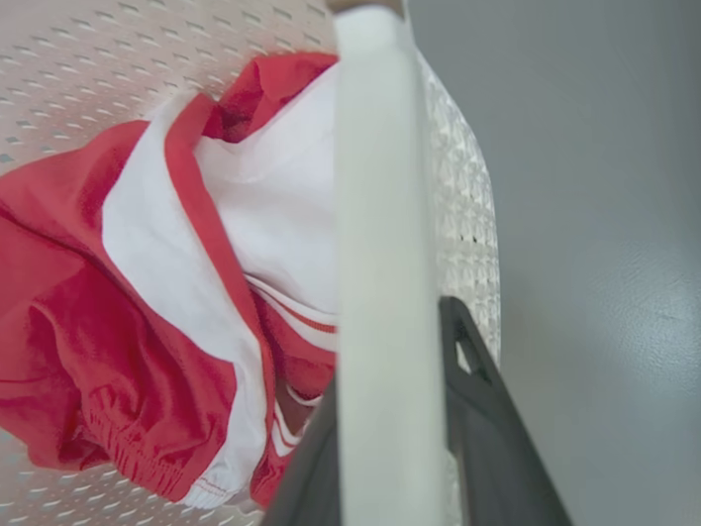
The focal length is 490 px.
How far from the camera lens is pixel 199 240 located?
0.166 meters

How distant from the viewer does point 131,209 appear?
17.3 centimetres

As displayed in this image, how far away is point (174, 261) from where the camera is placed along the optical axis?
169 mm

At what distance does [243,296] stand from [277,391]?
3.7 centimetres

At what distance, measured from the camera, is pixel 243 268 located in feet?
0.569

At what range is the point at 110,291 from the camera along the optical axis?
20.4cm

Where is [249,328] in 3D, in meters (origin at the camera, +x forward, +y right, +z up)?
(0.169, -0.034, -0.022)

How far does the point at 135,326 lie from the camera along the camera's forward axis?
20.2cm

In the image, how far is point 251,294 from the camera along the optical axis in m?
0.175

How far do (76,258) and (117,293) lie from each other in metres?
0.020

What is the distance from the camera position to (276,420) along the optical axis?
174mm

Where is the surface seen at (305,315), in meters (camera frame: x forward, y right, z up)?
(0.168, -0.015, -0.018)

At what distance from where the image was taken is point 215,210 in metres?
0.173

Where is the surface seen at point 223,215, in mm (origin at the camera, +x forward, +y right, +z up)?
(173, -44, 16)
